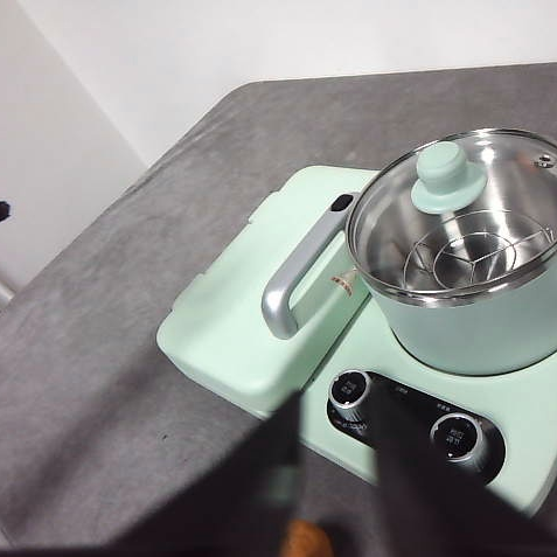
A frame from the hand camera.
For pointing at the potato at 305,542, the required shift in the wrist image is down.
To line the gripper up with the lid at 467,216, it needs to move 9.2 cm right.
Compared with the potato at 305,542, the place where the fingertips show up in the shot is higher.
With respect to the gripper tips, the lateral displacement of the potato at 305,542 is 2.0 cm left.
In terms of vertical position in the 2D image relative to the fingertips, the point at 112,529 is further down.
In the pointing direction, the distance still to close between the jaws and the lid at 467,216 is 25.2 cm.
